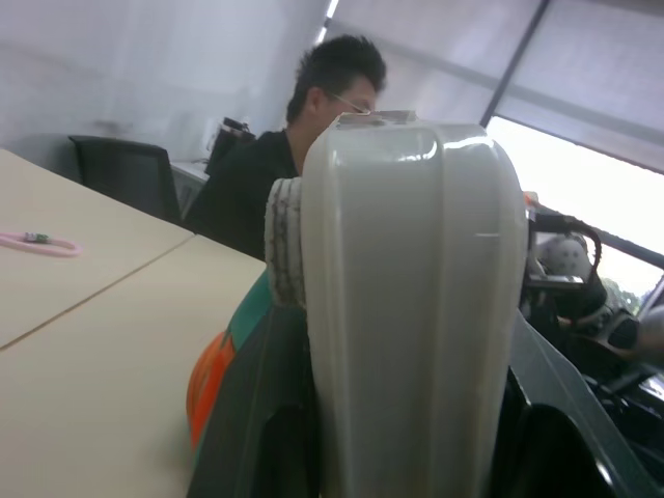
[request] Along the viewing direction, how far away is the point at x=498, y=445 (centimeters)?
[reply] 6.0 centimeters.
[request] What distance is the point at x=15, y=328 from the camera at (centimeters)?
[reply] The depth is 32.8 centimeters.
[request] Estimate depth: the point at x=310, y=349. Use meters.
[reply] Looks like 0.062 meters.
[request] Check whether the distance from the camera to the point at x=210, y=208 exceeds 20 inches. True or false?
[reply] true
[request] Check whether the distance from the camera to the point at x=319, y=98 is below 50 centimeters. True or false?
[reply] false
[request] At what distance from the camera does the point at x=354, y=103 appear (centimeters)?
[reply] About 87.0 centimeters.
